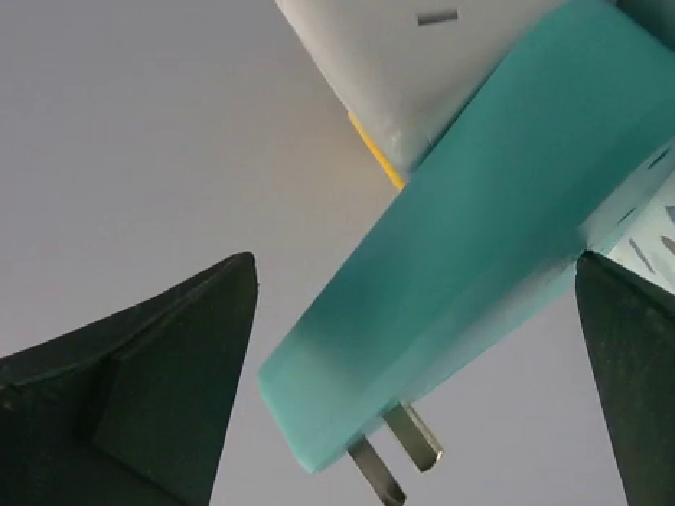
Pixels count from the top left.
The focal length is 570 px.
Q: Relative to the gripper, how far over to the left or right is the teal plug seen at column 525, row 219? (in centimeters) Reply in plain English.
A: Lining my fingers up with the teal plug seen at column 525, row 219 takes a sideways move of 2.0 cm to the right.
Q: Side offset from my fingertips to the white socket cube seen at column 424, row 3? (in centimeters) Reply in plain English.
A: The left/right displacement of the white socket cube seen at column 424, row 3 relative to the tool tip is 0.2 cm to the right.
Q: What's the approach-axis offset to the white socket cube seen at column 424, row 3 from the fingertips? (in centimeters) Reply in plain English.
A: Measured along the approach axis, the fingertips are short of the white socket cube seen at column 424, row 3 by 1.3 cm.
